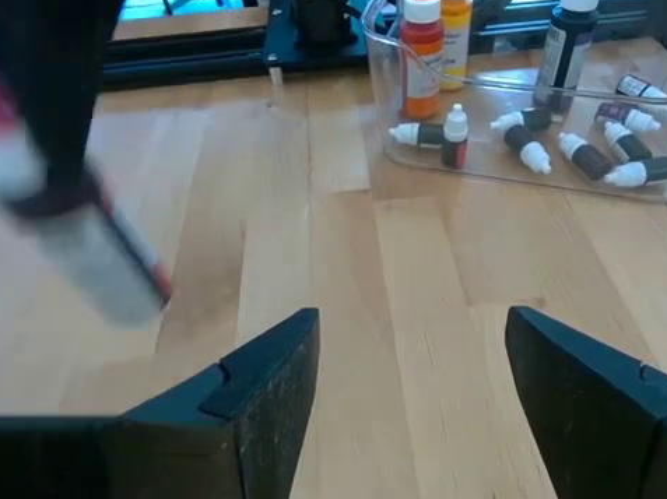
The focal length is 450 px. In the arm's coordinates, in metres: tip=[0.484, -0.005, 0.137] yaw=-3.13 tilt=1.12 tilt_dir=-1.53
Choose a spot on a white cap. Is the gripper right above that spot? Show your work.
White cap: at (457, 120)
Spot straight below the gripper: below the image
Error right in the image ~ 0.044 m
Error up in the image ~ 0.230 m
Image right, in the arm's axes = (cos(yaw), sin(yaw)) = (cos(-3.13), sin(-3.13)) = (-1.000, -0.012)
Image up, in the arm's axes = (-sin(yaw), cos(yaw)) = (0.012, -1.000)
Move = error right * image right + error up * image up = 0.044 * (-1.000, -0.012) + 0.230 * (0.012, -1.000) = (-0.041, -0.231) m
Target = tip + move = (0.484, -0.005) + (-0.041, -0.231) = (0.443, -0.236) m
Length of the move = sqrt((-0.041)**2 + (-0.231)**2) = 0.235 m
Lined up (within 0.02 m)? 0.235 >= 0.02, so no
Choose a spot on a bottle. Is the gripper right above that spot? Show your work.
Bottle: at (575, 16)
Spot straight below the gripper: below the image
Error right in the image ~ 0.133 m
Error up in the image ~ 0.289 m
Image right, in the arm's axes = (cos(yaw), sin(yaw)) = (cos(-3.13), sin(-3.13)) = (-1.000, -0.012)
Image up, in the arm's axes = (-sin(yaw), cos(yaw)) = (0.012, -1.000)
Move = error right * image right + error up * image up = 0.133 * (-1.000, -0.012) + 0.289 * (0.012, -1.000) = (-0.130, -0.291) m
Target = tip + move = (0.484, -0.005) + (-0.130, -0.291) = (0.354, -0.296) m
Length of the move = sqrt((-0.130)**2 + (-0.291)**2) = 0.319 m
Lined up (within 0.02 m)? 0.319 >= 0.02, so no
